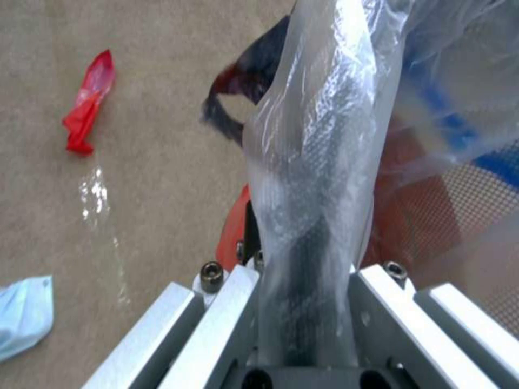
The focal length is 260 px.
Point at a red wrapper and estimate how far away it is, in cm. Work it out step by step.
Location: (87, 101)
Edges: (72, 152), (104, 51)
Size in the image = sqrt((104 - 72)^2 + (152 - 51)^2) = 106 px
Actual size: about 21.8 cm
Distance from the camera = focal length * actual size / size in the image = 260 * 21.8 / 106 = 53.5 cm
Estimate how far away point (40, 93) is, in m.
0.551
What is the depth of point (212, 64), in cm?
75.6
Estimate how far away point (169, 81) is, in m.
0.678
